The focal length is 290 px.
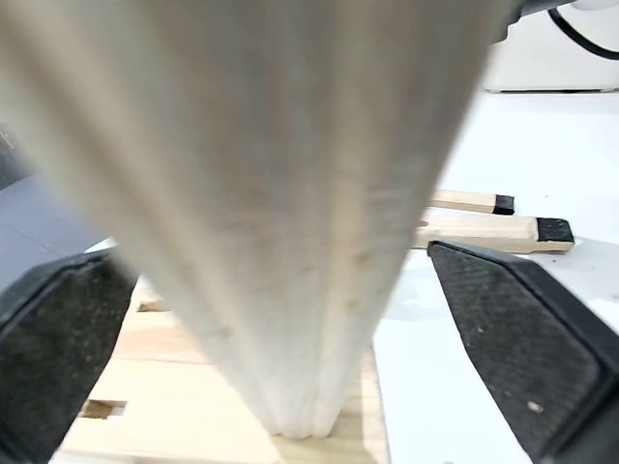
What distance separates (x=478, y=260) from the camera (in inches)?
3.06

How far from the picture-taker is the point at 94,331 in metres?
0.08

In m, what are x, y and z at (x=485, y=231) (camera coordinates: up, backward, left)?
(0.011, -0.258, -0.156)

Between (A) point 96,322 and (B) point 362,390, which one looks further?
(B) point 362,390

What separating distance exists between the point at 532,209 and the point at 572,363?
31.4 centimetres

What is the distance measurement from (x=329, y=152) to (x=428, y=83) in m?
0.01

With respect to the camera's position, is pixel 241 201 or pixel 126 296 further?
pixel 126 296

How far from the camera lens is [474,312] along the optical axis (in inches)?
3.15

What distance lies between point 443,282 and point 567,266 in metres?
0.22

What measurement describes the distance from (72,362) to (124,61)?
0.07 m

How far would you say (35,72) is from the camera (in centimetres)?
3.9

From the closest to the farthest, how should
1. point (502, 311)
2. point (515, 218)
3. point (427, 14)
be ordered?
point (427, 14) < point (502, 311) < point (515, 218)

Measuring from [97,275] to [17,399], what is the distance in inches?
1.23

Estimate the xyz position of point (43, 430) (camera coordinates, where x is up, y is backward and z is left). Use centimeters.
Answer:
(-4.3, -6.6, 6.1)

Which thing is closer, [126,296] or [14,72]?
[14,72]

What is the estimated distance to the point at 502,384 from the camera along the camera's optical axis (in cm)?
7.0

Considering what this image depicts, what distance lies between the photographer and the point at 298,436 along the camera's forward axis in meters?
0.14

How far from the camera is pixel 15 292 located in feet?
0.22

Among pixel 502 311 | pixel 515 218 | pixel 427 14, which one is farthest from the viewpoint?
pixel 515 218

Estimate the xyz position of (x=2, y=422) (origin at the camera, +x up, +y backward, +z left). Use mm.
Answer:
(-37, -59, 64)

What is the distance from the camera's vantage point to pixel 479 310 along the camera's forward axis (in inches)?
3.07

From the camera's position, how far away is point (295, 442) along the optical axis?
0.15 meters

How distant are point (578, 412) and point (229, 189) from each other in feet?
0.23
